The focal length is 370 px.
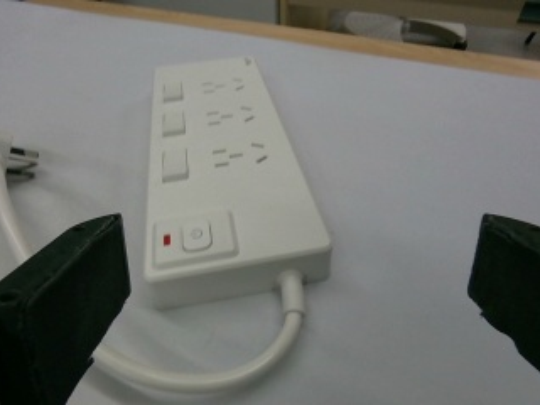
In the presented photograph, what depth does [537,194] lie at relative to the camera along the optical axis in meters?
0.22

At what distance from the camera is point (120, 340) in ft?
0.53

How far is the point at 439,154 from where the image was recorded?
250 millimetres

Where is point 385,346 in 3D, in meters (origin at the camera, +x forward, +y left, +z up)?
(0.156, -0.049, -0.061)

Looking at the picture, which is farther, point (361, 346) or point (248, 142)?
point (248, 142)

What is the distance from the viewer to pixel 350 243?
19.7cm

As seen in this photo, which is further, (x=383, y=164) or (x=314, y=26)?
(x=314, y=26)

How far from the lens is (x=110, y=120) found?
0.29 metres

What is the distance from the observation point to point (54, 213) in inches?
8.63

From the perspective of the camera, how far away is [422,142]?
26.0 cm

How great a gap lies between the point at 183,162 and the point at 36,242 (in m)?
0.09

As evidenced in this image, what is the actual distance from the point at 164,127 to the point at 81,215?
74mm

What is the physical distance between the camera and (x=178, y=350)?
0.517 feet

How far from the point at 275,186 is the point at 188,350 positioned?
0.295 ft

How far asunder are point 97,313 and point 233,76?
241 millimetres

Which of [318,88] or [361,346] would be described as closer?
[361,346]

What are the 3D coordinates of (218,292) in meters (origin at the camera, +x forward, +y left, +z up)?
(0.170, 0.024, -0.042)

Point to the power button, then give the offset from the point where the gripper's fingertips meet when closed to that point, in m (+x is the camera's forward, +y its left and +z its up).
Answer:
(194, 237), offset (0.058, 0.042, -0.010)
